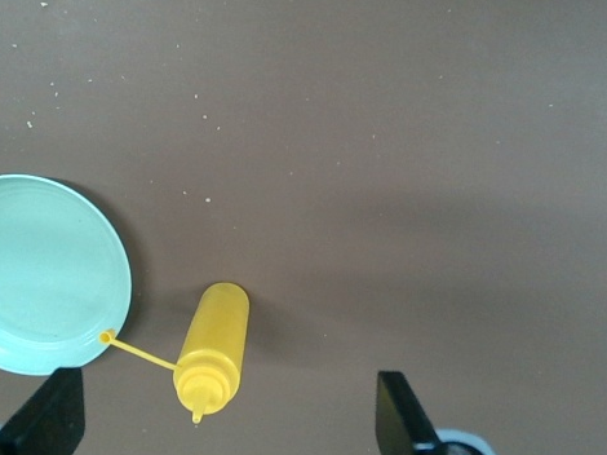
<question>Is it the spot at pixel (580, 411) or the spot at pixel (186, 385) that's farther from the camera?</question>
<answer>The spot at pixel (580, 411)</answer>
<question>need distance the spot at pixel (512, 176) to the spot at pixel (172, 113)
A rough figure will do. Write numbers in words.</question>
<answer>Twelve inches</answer>
<question>What's the 3D distance the spot at pixel (506, 42) to the spot at pixel (465, 326)? A rough figure will do. Write numbers in words.</question>
<answer>Eleven inches</answer>
<question>Tell me how far it is between the spot at pixel (71, 403) and the spot at pixel (580, 411). A rough figure will do. Write numbers in words.</question>
<answer>Twenty-one inches</answer>
